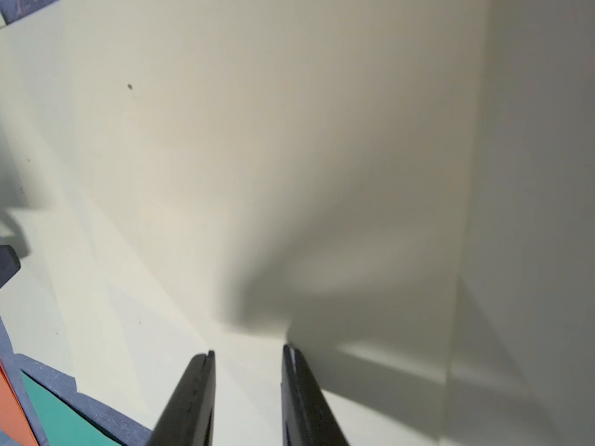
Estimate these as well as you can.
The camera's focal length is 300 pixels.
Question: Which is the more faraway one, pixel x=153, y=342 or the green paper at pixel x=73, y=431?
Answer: The green paper at pixel x=73, y=431.

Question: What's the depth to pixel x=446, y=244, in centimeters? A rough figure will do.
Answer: 7 centimeters.

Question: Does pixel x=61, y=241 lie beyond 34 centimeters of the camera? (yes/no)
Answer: No.

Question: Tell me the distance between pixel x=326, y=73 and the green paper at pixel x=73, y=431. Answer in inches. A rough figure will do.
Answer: 13 inches.

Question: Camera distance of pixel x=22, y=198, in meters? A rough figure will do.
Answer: 0.14 meters.

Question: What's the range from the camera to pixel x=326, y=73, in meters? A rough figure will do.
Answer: 0.07 meters.

